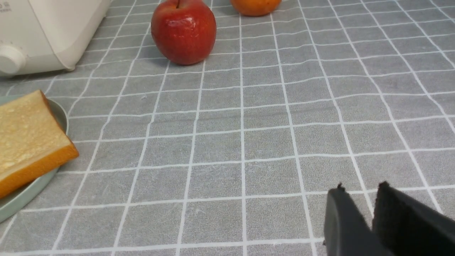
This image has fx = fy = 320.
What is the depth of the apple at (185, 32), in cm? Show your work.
Actual size: about 7.9 cm
Opposite edges: (151, 32), (216, 32)
Size in pixels = 216 - 151 = 65 px
Depth = focal length * actual size / size in pixels = 320 * 7.9 / 65 = 38.9 cm
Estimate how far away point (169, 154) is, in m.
0.309
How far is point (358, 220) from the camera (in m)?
0.084
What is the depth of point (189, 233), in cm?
24.6
